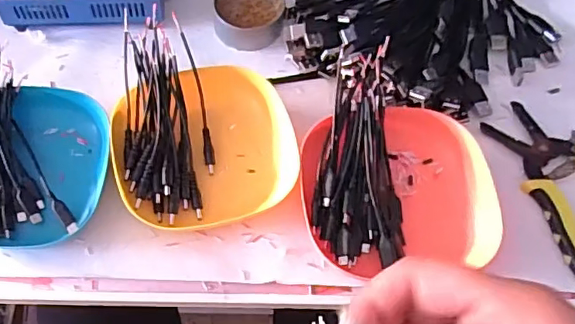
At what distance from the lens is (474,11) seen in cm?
53.2

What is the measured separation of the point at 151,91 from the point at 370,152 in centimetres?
18.0

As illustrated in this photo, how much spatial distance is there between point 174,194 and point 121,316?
4.14 inches

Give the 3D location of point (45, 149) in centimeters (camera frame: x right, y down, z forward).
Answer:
(-20.2, -1.1, 42.6)

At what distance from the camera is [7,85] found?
420 millimetres

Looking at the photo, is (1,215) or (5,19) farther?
(5,19)

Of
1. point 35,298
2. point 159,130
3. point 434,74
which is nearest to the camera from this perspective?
point 35,298

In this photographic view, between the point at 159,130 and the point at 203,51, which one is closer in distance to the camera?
the point at 159,130

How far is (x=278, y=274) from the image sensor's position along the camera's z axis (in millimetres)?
400

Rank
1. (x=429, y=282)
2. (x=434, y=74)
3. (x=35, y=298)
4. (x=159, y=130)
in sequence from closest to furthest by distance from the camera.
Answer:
(x=429, y=282) → (x=35, y=298) → (x=159, y=130) → (x=434, y=74)

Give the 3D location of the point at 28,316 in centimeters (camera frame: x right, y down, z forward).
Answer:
(-21.1, 12.5, 40.5)

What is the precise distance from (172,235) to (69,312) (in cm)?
10.5

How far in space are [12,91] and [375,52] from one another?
0.972 ft

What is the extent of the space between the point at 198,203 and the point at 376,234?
135mm

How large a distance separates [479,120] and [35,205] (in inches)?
14.49

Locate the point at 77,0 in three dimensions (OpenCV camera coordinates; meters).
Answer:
(-0.189, -0.144, 0.470)

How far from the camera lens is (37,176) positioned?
0.408 m

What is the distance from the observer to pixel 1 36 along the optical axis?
485mm

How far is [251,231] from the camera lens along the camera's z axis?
1.356ft

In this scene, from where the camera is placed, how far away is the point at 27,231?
1.294ft

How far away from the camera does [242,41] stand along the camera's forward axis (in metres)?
0.503

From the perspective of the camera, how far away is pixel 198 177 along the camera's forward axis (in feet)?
1.393

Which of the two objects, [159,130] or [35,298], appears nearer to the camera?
[35,298]
